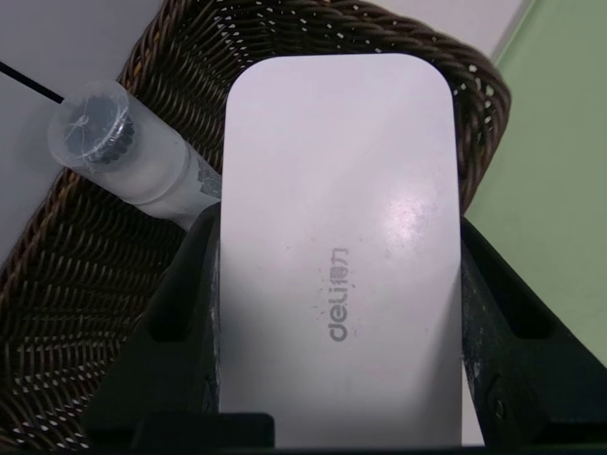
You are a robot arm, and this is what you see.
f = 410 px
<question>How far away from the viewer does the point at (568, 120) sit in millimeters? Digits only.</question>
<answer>261</answer>
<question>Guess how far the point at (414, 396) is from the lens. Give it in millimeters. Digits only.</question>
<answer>104</answer>
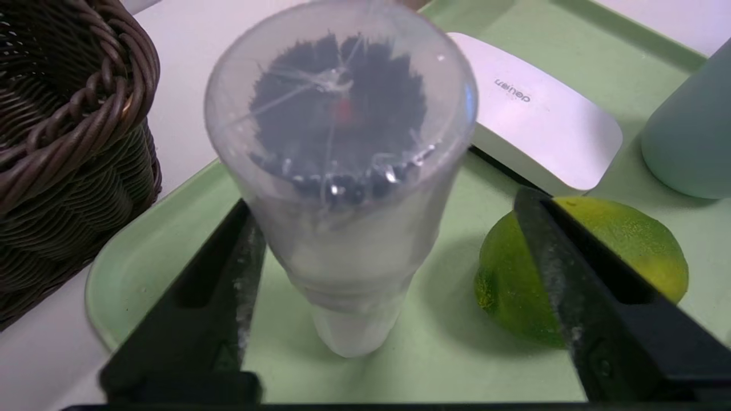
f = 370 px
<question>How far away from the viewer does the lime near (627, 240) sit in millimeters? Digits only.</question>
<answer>134</answer>
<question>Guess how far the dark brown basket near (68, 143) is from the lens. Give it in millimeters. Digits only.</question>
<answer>110</answer>
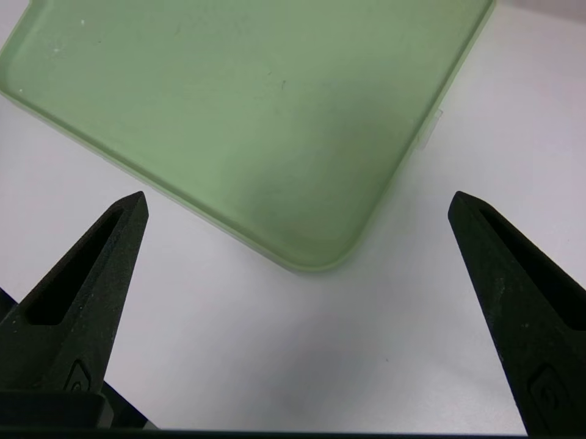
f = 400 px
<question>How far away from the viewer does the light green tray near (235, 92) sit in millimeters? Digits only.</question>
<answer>306</answer>
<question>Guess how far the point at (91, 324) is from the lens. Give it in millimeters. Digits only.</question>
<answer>77</answer>
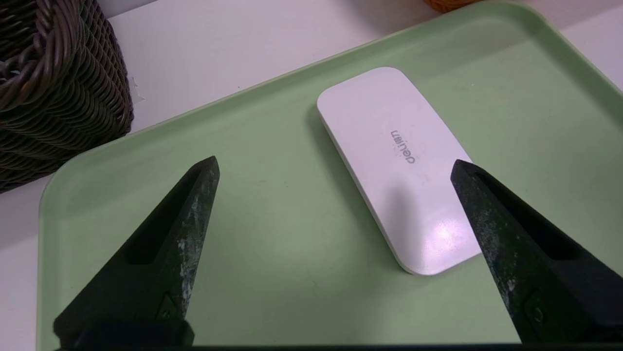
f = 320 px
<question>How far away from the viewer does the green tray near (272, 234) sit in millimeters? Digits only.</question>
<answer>197</answer>
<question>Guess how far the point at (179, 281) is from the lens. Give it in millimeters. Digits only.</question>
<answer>82</answer>
